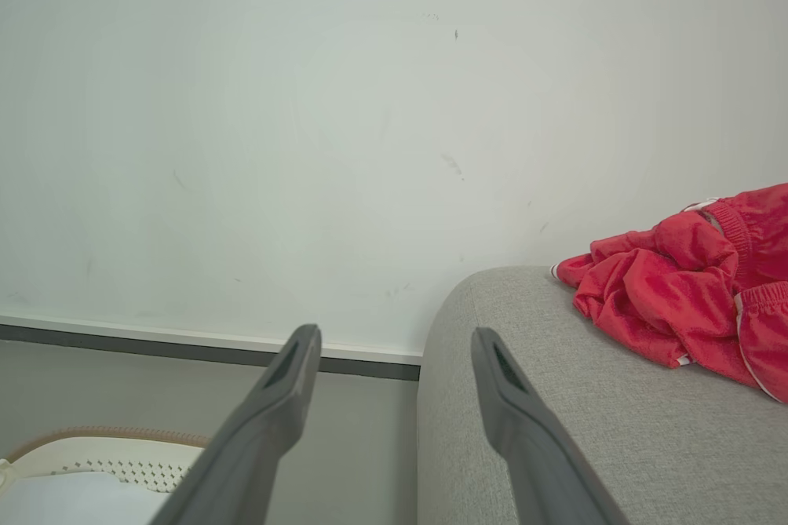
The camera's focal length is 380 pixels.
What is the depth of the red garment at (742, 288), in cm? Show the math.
Physical span: about 15.1 cm
Endpoints: (718, 372), (773, 187)
Apparent span = sqrt((773 - 718)^2 + (372 - 187)^2) = 193 px
Distance = focal length * physical span / apparent span = 380 * 15.1 / 193 = 29.7 cm
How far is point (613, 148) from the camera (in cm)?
54.6
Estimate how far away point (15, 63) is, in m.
0.520
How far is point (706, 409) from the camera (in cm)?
26.6
